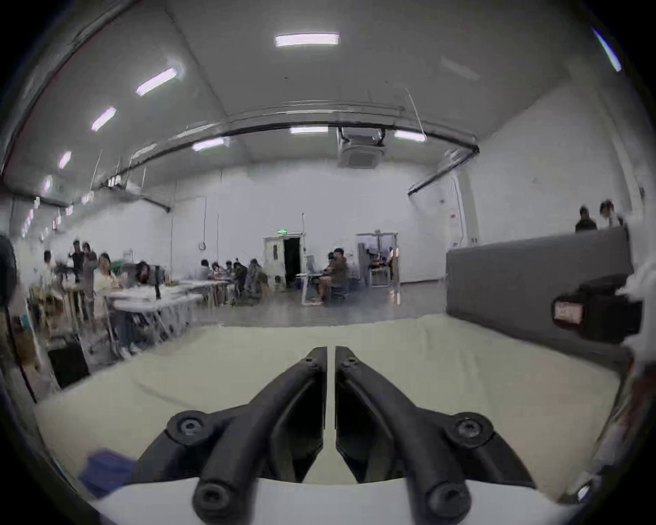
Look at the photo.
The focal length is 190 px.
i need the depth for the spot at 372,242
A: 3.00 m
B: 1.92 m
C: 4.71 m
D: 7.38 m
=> D
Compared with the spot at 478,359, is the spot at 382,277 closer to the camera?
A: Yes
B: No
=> B
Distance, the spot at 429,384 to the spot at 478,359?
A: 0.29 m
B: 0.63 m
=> A
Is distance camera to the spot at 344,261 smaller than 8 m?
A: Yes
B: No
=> A
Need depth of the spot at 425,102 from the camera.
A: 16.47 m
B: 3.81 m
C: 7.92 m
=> B
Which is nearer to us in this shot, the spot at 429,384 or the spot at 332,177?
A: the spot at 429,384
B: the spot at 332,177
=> A
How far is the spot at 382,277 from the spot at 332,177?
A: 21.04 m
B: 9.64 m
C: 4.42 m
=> C
